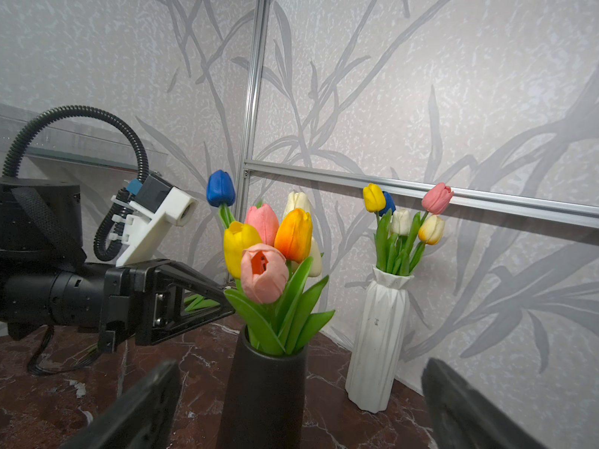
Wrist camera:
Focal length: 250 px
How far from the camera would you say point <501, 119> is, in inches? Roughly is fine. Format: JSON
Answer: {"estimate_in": 18}
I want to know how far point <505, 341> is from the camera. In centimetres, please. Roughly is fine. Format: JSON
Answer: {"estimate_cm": 47}
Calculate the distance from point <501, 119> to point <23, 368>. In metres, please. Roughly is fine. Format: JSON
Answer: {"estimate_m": 0.93}
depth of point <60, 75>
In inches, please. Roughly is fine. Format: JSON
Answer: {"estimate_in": 21}
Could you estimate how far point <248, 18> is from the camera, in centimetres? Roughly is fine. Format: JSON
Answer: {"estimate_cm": 82}
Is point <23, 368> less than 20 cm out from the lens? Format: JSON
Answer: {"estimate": false}
